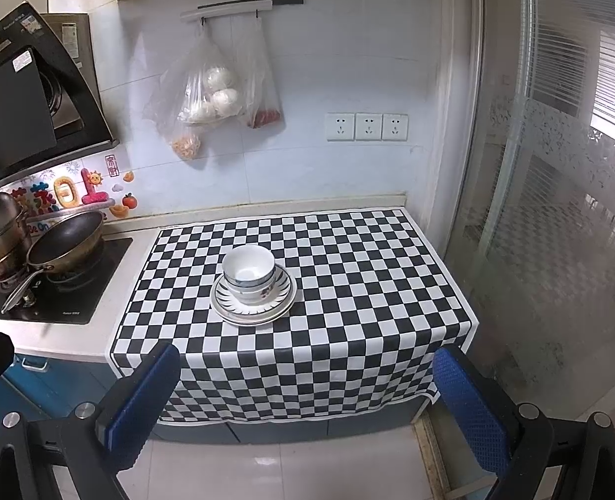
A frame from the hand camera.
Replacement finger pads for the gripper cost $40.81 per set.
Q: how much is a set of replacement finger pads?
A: A set of replacement finger pads costs $40.81.
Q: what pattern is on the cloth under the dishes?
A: black and white checkerboard
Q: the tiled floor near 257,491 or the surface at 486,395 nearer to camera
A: the surface at 486,395
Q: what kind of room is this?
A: It's a kitchen, with a pan on a stovetop next to a covered counter.
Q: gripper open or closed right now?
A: The gripper is open, with its two jaws spread wide apart.
